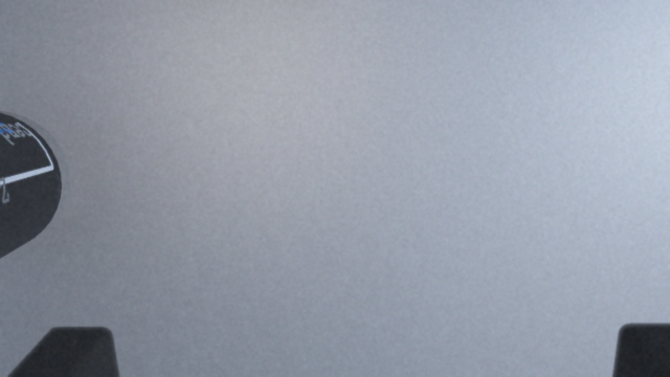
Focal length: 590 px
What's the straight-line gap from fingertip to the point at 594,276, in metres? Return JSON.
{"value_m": 0.283}

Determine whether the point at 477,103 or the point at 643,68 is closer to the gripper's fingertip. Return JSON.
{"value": "point at 477,103"}

